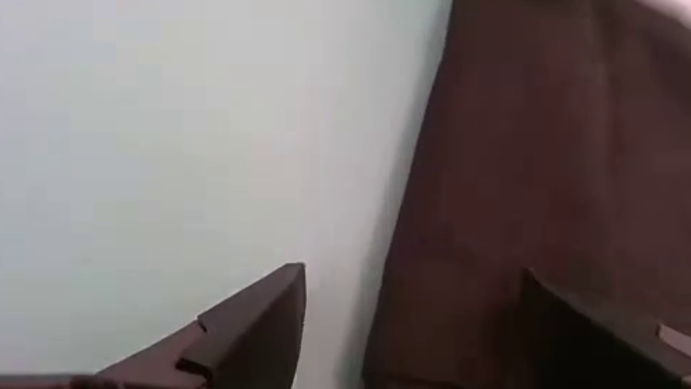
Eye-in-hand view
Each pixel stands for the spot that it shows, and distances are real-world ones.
Between pixel 517,53 and pixel 40,245, the distance is 16.7 cm.
Between pixel 187,330 and pixel 653,137, the distance is 18.1 cm.
Between pixel 506,177 and pixel 520,19, the distance is 7.2 cm.
Of pixel 187,330 and pixel 517,53, the camera is farther from pixel 517,53.
In this image, the depth of pixel 677,163 is roughly 17.0 cm.
